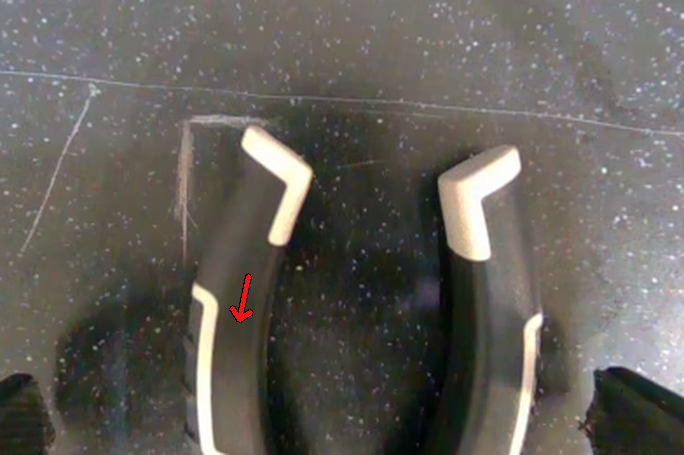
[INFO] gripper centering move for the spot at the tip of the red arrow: 1 centimetre left; 2 centimetres up
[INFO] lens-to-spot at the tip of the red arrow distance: 9 centimetres
